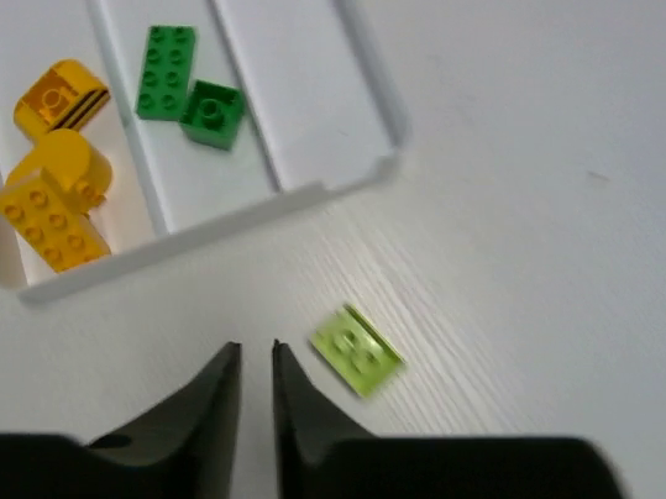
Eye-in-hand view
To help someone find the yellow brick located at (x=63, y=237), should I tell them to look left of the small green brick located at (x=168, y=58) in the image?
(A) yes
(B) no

(A) yes

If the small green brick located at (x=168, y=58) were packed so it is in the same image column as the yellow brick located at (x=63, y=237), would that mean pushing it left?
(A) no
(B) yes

(B) yes

